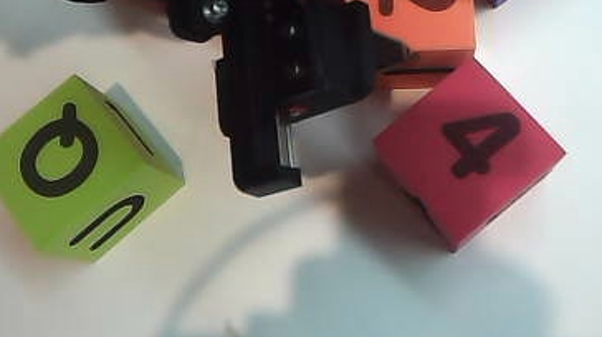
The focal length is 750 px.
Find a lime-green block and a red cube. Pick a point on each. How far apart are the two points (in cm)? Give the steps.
Lime-green block: at (76, 174), depth: about 29.0 cm
Red cube: at (467, 149), depth: about 27.6 cm
Difference across the image: about 14.8 cm
Depth difference = 29.0 - 27.6 = 1.4 cm
Total distance = sqrt(difference across the image^2 + depth difference^2) = sqrt(14.8^2 + 1.4^2) = 14.9 cm
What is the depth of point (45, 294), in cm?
32.8
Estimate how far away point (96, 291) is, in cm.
32.6
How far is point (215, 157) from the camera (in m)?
0.338
